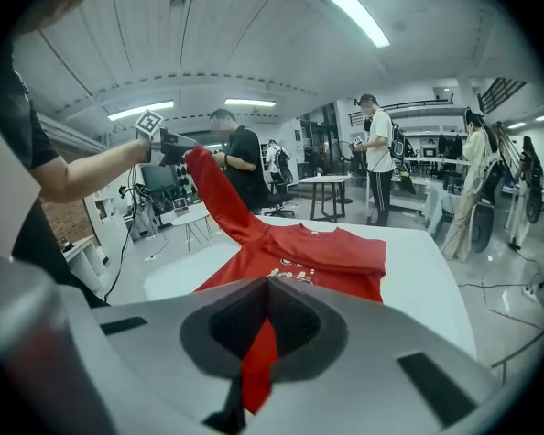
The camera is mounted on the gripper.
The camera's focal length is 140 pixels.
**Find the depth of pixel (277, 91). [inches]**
about 93.2 inches

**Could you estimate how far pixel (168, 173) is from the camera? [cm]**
about 336.9 centimeters

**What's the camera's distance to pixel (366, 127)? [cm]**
about 205.8 centimeters

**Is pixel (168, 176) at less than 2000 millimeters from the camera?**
no

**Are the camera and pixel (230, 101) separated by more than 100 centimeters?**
yes

